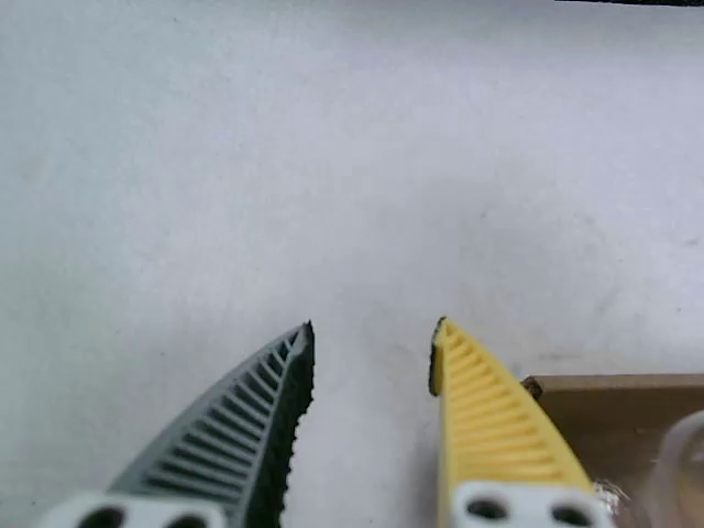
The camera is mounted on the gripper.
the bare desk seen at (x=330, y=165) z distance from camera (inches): 11.3
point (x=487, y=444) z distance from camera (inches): 3.6
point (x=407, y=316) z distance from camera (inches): 9.0
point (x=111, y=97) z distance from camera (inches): 12.9
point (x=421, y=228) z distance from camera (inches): 10.2
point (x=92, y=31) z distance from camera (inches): 14.7
